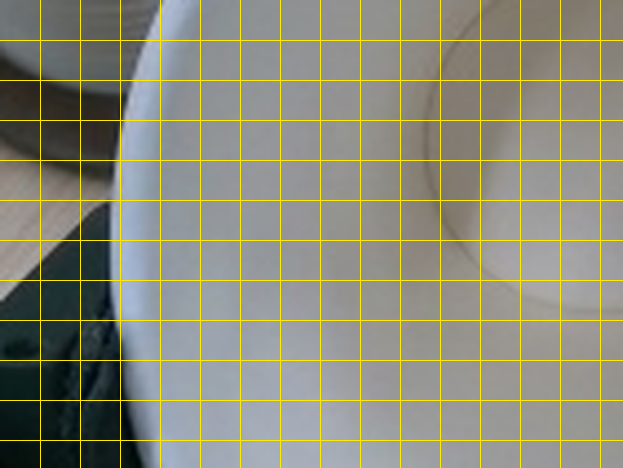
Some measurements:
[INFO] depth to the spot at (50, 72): 20.9 centimeters
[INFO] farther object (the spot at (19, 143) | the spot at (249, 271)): the spot at (19, 143)
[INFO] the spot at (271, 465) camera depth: 8.3 centimeters
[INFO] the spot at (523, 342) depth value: 12.2 centimeters
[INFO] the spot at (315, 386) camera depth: 9.2 centimeters
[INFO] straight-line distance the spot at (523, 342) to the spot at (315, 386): 4.1 centimeters
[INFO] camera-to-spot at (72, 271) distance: 7.9 centimeters
